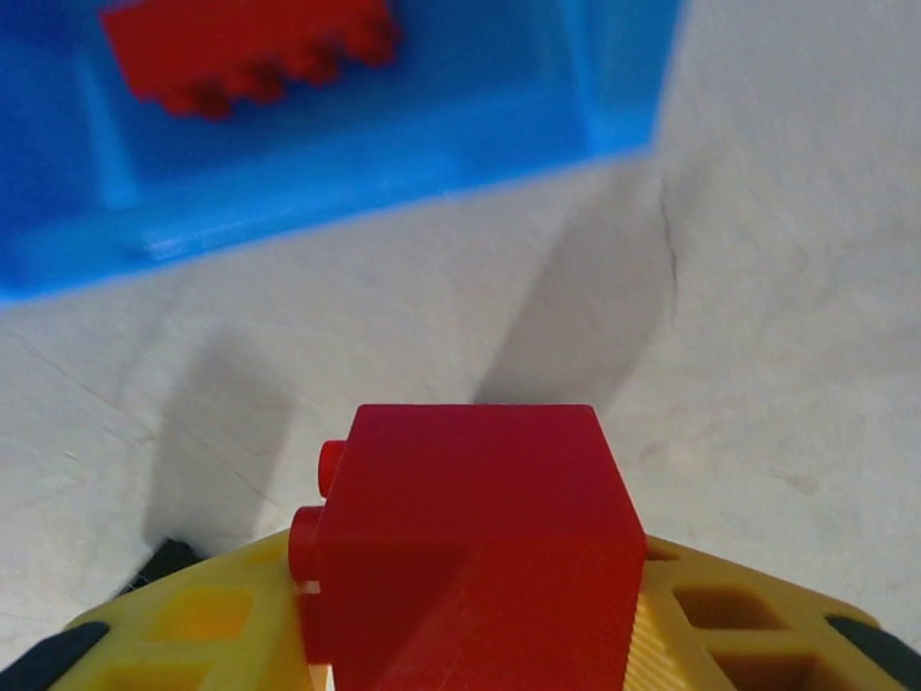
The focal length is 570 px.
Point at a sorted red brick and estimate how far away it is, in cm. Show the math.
Location: (245, 51)
Edge pixels: (117, 59), (392, 59)
Apparent span = 392 - 117 = 275 px
Real span ~ 6.4 cm
Depth = focal length * real span / apparent span = 570 * 6.4 / 275 = 13.3 cm
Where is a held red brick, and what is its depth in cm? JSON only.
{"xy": [475, 526], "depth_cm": 6.4}
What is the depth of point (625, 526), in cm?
6.5
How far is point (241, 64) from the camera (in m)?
0.130
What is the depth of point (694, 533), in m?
0.195
